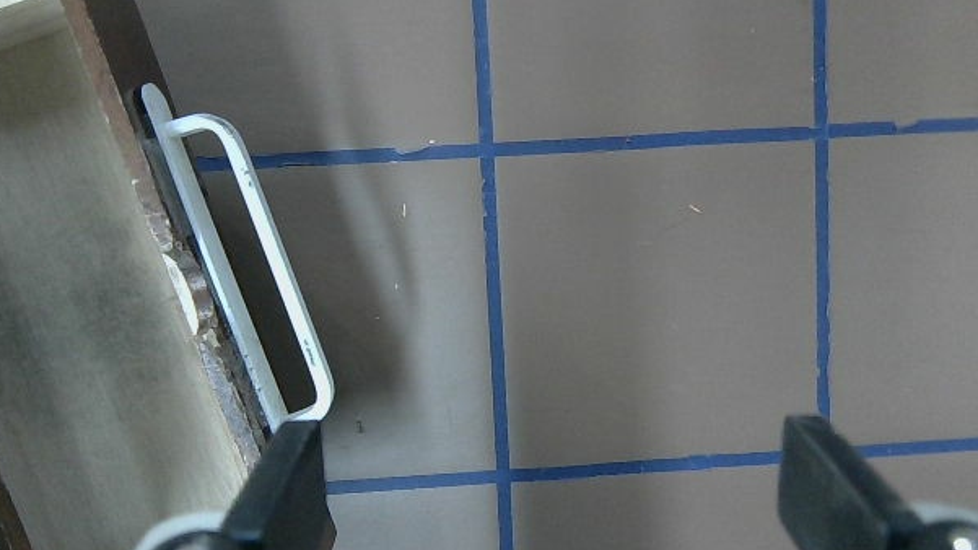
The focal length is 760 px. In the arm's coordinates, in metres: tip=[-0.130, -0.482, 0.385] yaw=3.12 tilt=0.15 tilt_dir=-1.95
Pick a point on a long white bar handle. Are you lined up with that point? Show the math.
Long white bar handle: at (170, 130)
Where the gripper would land: (497, 273)
Error right in the picture ≈ -0.160 m
Error up in the picture ≈ 0.086 m
Picture right, in the arm's axes = (cos(yaw), sin(yaw)) = (cos(3.12), sin(3.12)) = (-1.000, 0.022)
Picture up, in the arm's axes = (-sin(yaw), cos(yaw)) = (-0.022, -1.000)
Move = error right · picture right + error up · picture up = -0.160 · (-1.000, 0.022) + 0.086 · (-0.022, -1.000) = (0.158, -0.090) m
Target = tip + move = (-0.130, -0.482) + (0.158, -0.090) = (0.028, -0.572) m
Length of the move = √(0.158² + (-0.090)²) = 0.182 m
Lined up (within 0.02 m)? 0.182 ≥ 0.02, so no
